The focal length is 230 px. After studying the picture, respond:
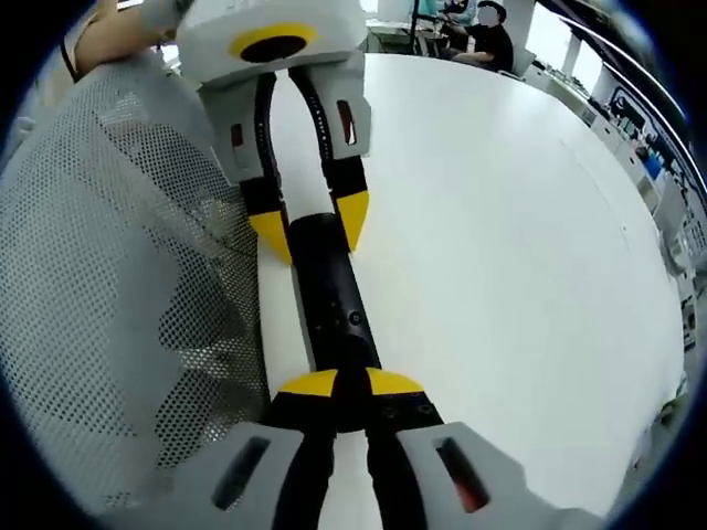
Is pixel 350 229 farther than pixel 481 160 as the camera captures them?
No

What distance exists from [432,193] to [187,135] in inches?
9.33

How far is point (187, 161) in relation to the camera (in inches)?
5.83

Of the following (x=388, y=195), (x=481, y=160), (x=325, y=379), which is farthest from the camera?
(x=481, y=160)

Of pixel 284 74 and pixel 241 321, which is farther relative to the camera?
pixel 284 74

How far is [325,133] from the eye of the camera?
119 millimetres

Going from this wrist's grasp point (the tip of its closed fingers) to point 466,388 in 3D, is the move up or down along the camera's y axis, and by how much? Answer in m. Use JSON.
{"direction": "down", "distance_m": 0.030}

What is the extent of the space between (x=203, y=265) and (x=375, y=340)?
5.32 inches

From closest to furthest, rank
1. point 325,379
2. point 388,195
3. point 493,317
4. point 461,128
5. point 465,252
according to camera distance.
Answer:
point 325,379, point 493,317, point 465,252, point 388,195, point 461,128

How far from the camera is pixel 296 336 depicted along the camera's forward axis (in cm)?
15.0

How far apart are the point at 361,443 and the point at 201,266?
166mm

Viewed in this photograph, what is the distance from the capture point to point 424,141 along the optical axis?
9.53 inches

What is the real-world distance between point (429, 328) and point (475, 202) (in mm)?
135

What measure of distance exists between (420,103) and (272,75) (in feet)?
0.984

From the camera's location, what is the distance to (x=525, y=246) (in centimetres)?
17.8

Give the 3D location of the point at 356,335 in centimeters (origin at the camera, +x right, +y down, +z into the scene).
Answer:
(0.3, 4.2, 13.7)

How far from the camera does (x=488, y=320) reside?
0.494 feet

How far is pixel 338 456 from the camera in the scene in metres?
0.114

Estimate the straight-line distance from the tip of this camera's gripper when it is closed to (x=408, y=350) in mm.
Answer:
32

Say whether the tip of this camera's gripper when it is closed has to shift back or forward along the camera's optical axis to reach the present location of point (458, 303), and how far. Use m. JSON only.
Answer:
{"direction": "forward", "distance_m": 0.030}

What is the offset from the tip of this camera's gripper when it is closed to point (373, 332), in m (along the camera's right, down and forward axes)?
(0.004, -0.010, 0.023)

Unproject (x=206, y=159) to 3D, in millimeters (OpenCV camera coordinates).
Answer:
(-134, -98, 169)

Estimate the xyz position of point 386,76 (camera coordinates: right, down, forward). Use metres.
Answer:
(0.072, -0.388, 0.357)

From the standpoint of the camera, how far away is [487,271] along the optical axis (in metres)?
0.168

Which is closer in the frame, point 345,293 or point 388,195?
point 345,293

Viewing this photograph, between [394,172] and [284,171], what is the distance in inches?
4.45

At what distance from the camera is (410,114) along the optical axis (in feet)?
0.901
